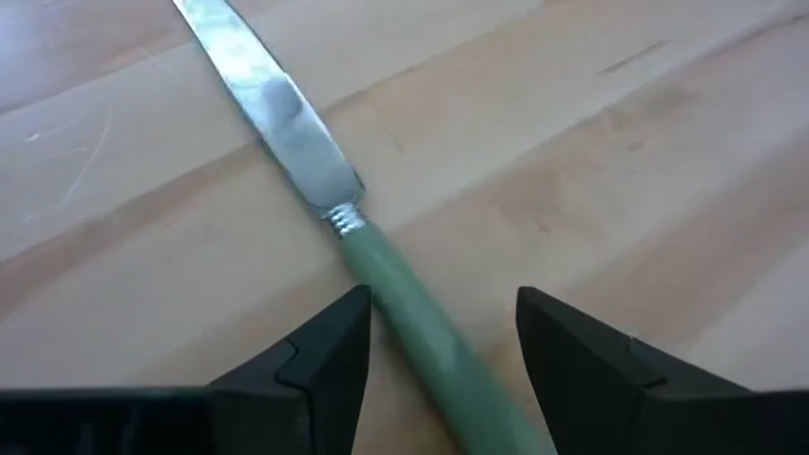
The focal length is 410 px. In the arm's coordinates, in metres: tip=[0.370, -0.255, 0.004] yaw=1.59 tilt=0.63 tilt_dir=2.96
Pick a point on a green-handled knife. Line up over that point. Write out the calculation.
Green-handled knife: pixel (381, 271)
Spot straight below the gripper: (440, 305)
Error right in the image: about -0.017 m
Error up in the image: about 0.009 m
Image right, in the arm's axes = (cos(yaw), sin(yaw)) = (cos(1.59), sin(1.59)) = (-0.019, 1.000)
Image up, in the arm's axes = (-sin(yaw), cos(yaw)) = (-1.000, -0.019)
Move = error right * image right + error up * image up = -0.017 * (-0.019, 1.000) + 0.009 * (-1.000, -0.019) = (-0.009, -0.017) m
Goal = tip + move = (0.370, -0.255) + (-0.009, -0.017) = (0.361, -0.272) m
Distance to move = sqrt((-0.009)^2 + (-0.017)^2) = 0.019 m
Lined up to begin with (within 0.02 m)? 0.019 < 0.02, so yes
